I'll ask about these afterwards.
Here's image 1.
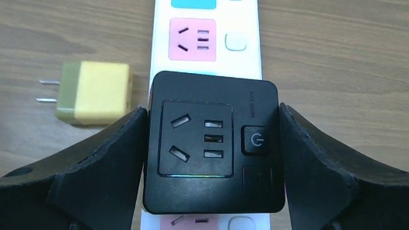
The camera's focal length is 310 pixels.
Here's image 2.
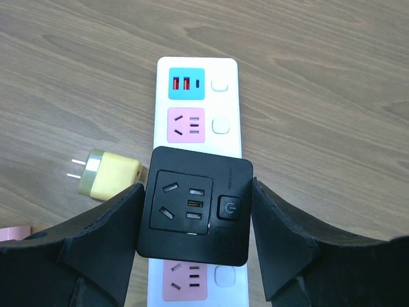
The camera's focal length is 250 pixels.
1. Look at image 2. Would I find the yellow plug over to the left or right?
Left
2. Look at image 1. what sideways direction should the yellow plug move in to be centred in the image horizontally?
Right
